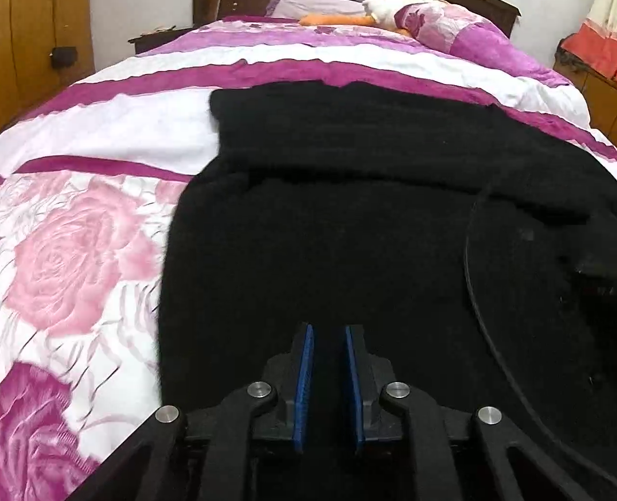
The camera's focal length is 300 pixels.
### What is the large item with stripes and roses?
It is a bedspread.

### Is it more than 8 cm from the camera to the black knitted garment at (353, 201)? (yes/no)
Yes.

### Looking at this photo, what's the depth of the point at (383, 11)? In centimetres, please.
99.5 cm.

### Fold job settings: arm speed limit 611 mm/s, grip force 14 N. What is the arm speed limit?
611 mm/s

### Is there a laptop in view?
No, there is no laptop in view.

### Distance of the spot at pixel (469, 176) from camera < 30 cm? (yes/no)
Yes.

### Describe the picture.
A two-fingered gripper with blue inner pads points at a black garment laid out on a bed with a striped, floral cover.

